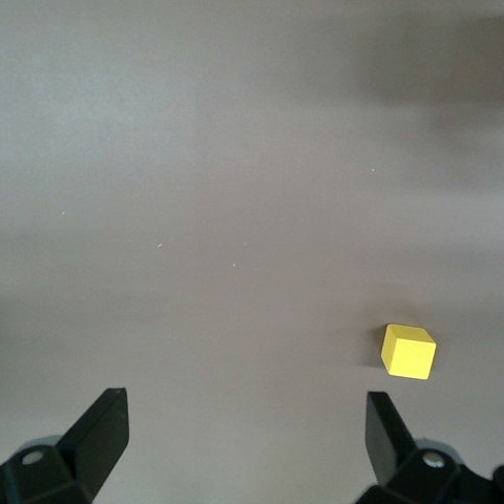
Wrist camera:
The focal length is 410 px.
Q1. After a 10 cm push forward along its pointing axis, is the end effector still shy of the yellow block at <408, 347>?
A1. Yes.

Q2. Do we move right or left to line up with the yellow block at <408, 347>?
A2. Right.

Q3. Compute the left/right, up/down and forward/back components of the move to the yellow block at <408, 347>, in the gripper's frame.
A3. Right: 17.3 cm, down: 9.1 cm and forward: 31.8 cm.

